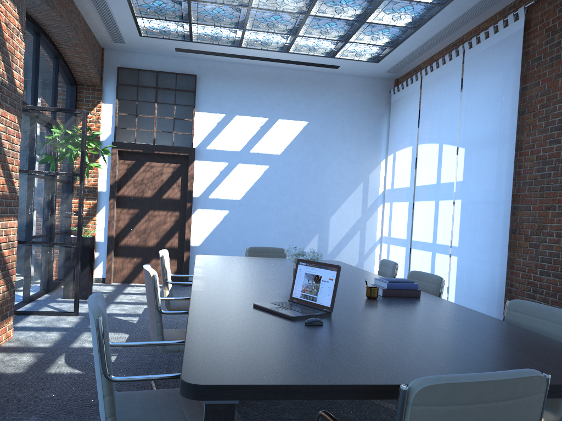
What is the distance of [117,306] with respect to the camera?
6.55m

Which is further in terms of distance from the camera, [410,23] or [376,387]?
[410,23]

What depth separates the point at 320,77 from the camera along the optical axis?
350 inches

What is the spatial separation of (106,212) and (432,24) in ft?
19.3

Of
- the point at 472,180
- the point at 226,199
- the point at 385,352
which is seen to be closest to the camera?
the point at 385,352

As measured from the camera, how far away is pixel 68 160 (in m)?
5.77

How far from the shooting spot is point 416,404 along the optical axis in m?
1.35

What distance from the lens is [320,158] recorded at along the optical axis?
8938 millimetres

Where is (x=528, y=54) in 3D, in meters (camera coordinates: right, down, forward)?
(2.71, -1.92, 5.33)

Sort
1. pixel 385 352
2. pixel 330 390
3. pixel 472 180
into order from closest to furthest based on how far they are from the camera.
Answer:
pixel 330 390
pixel 385 352
pixel 472 180

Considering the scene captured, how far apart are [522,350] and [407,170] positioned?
6241mm

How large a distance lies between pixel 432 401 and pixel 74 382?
311 centimetres

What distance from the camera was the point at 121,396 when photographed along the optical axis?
7.97 ft

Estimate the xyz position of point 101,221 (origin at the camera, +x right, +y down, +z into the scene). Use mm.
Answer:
(-3082, -150, 8363)

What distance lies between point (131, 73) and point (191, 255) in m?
3.30

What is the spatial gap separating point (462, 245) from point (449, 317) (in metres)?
3.74

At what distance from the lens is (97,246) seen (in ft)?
27.5

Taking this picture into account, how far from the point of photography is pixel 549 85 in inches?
196

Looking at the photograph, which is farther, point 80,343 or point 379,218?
point 379,218

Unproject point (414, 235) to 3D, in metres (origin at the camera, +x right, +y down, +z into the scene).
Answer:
(2.13, 0.09, 7.74)

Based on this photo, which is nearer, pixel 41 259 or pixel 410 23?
pixel 41 259

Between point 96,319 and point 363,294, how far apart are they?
2055 millimetres

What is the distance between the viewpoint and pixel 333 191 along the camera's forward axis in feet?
29.5
